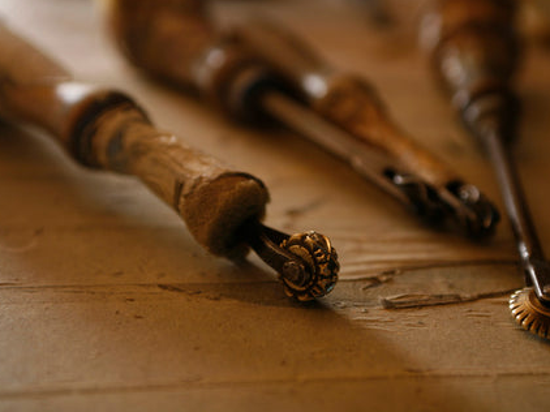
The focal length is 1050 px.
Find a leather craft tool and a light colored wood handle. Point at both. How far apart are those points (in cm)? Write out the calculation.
Leather craft tool: at (283, 90), depth ~ 31.0 cm
Light colored wood handle: at (339, 98), depth ~ 29.0 cm
Offset across the image ~ 1.7 cm
Depth offset = 31.0 - 29.0 = 2.0 cm
Total distance = sqrt(offset across the image**2 + depth offset**2) = sqrt(1.7**2 + 2.0**2) = 2.6 cm
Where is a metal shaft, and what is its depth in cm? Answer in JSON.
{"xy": [521, 222], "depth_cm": 25.0}
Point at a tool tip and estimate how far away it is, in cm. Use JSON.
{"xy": [549, 316], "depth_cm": 22.5}
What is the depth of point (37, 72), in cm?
26.9
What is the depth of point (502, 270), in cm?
24.7
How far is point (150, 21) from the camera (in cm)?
31.7
